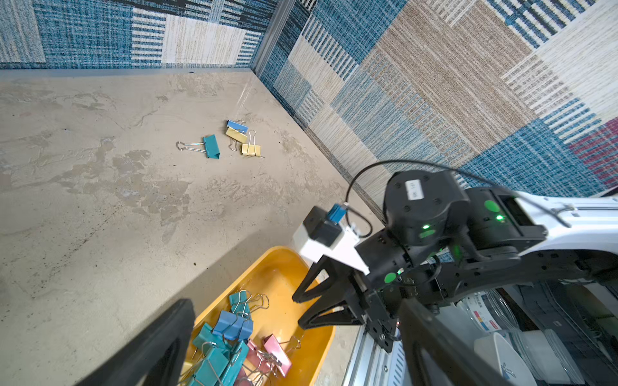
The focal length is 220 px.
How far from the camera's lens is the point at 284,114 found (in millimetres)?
738

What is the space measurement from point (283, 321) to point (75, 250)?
1.013 ft

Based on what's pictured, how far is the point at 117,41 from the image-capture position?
430 millimetres

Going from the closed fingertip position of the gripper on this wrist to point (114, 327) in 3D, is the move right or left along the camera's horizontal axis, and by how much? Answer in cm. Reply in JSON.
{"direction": "left", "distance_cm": 22.0}

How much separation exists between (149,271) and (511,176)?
782 mm

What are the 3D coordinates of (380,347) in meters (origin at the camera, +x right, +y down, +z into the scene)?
(0.170, 0.314, 0.448)

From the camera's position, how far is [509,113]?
0.492 meters

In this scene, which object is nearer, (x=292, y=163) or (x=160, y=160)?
(x=160, y=160)

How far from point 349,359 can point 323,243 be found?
308 millimetres

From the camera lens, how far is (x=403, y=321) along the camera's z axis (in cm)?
9.1

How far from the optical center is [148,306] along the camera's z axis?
284 millimetres

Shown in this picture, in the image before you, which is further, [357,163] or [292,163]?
[357,163]

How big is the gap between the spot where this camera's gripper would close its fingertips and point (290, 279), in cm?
33.7

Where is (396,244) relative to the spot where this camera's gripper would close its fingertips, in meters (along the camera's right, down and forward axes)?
(0.114, 0.013, 0.158)

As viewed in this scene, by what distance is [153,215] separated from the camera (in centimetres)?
34.3

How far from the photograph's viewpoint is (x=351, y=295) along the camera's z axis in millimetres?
247

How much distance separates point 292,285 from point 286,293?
18mm

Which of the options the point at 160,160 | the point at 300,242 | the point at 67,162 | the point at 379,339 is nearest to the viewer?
the point at 300,242

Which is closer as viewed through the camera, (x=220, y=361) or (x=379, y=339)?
(x=220, y=361)

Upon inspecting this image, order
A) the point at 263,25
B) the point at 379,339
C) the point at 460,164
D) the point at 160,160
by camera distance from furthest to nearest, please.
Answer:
the point at 263,25 → the point at 460,164 → the point at 379,339 → the point at 160,160

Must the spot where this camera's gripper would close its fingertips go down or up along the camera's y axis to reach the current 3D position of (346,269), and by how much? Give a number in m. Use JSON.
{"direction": "down", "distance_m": 0.042}

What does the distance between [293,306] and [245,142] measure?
36.4 cm

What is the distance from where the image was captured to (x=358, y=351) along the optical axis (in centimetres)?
41.6

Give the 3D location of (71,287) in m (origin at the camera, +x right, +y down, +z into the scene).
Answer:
(-0.269, 0.111, 0.254)

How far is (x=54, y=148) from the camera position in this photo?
1.030 feet

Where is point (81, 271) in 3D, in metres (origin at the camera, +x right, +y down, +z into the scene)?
(-0.268, 0.098, 0.265)

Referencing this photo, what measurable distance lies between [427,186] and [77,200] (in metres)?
0.448
